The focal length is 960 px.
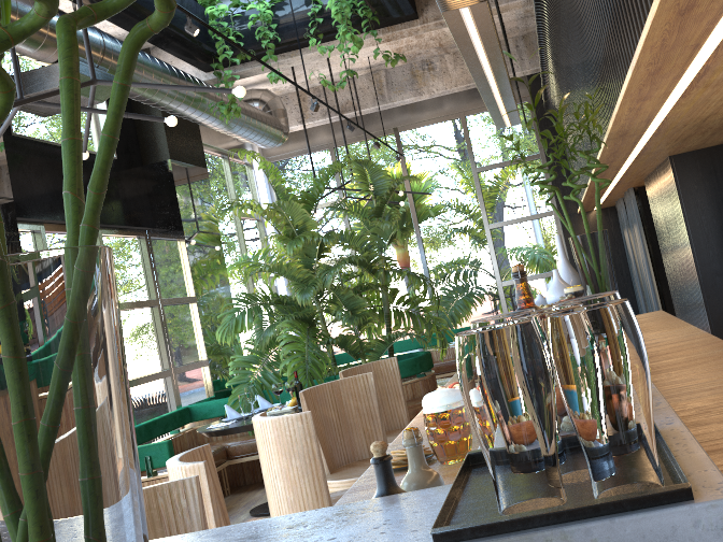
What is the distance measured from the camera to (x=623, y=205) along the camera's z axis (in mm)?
10994

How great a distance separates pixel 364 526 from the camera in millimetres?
1191

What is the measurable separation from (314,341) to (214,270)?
4.88 ft

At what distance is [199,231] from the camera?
10.0 m

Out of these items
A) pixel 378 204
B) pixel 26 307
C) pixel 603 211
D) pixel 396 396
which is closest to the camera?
pixel 26 307

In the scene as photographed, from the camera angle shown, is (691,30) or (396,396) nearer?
(691,30)

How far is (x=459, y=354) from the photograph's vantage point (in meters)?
1.08

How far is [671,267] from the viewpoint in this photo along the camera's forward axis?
8051 millimetres

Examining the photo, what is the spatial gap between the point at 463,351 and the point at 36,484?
18.1 inches

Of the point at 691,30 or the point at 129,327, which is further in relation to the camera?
the point at 129,327

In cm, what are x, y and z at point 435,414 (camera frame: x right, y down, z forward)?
(18, 34, 228)

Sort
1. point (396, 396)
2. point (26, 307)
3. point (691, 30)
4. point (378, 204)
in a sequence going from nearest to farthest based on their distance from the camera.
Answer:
point (26, 307), point (691, 30), point (396, 396), point (378, 204)

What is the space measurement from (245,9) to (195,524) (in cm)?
742

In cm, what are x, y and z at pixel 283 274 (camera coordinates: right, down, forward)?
(-79, 3, 985)

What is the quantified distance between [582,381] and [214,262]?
945 cm

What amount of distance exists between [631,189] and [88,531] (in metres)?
9.12

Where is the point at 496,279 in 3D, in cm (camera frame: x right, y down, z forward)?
(187, 11, 1316)

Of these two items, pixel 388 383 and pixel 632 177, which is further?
pixel 632 177

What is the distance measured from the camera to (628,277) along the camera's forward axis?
1263 cm

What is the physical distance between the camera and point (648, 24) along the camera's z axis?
8.20 ft

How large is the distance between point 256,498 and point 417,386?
1.85 m

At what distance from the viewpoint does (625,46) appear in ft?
11.1

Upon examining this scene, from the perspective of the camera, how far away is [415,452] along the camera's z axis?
150cm
